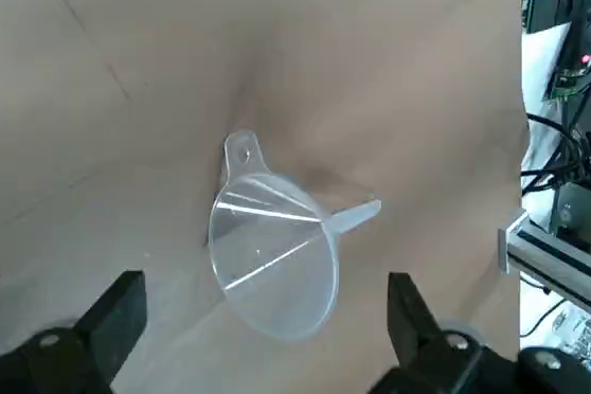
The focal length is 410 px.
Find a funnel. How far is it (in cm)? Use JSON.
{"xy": [273, 251], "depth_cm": 24.6}
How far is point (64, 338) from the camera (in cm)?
9.8
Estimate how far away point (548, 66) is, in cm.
39.4
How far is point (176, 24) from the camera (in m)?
0.188
